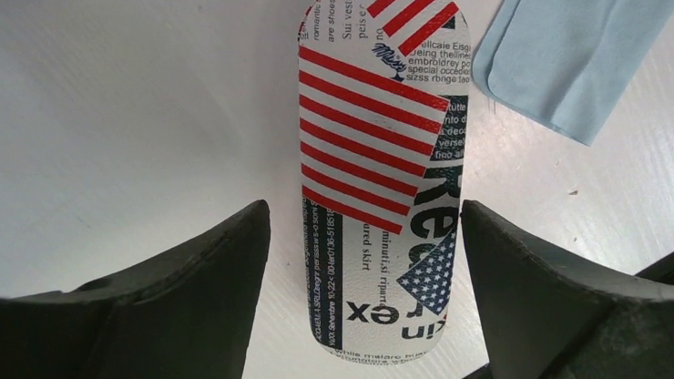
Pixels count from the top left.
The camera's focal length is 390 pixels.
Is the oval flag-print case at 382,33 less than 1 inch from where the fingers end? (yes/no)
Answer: no
